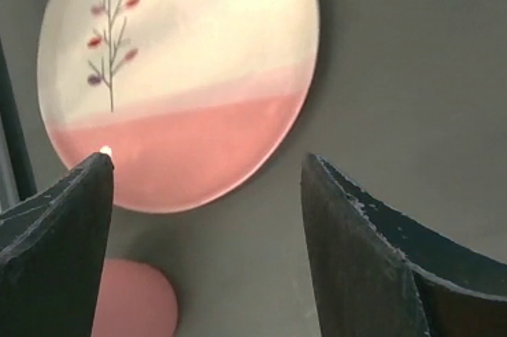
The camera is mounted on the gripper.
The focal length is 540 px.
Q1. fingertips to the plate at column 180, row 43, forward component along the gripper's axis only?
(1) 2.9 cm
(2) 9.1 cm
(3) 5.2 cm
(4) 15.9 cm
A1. 4

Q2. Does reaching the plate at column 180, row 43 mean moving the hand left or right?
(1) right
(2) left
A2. 2

